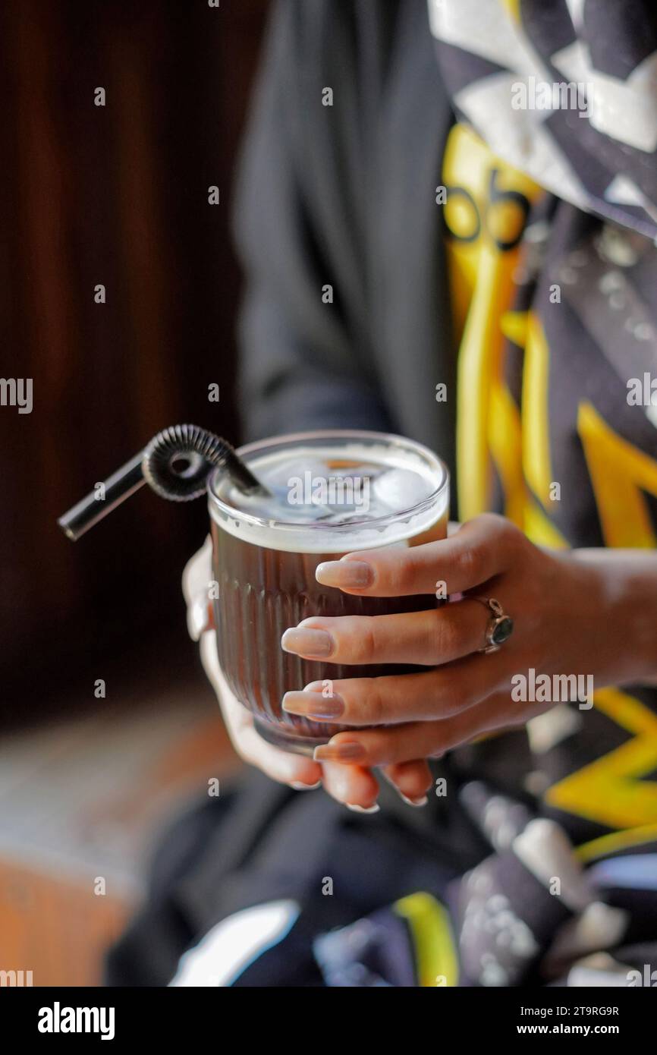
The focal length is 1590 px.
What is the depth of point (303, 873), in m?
0.696
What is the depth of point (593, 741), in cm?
69.9
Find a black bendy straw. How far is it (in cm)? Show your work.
Location: (165, 473)
Edge pixels: (57, 522), (234, 451)
Apparent size = √((234 − 57)² + (522 − 451)²) = 191 px
Physical size ≈ 6.7 cm
Depth = focal length × physical size / apparent size = 1590 × 6.7 / 191 = 55.8 cm
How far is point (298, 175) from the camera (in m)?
0.769
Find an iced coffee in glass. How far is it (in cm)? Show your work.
Location: (297, 541)
Edge pixels: (243, 703), (369, 433)
Apparent size = √((369 − 243)² + (703 − 433)²) = 298 px
Physical size ≈ 10.3 cm
Depth = focal length × physical size / apparent size = 1590 × 10.3 / 298 = 55.0 cm
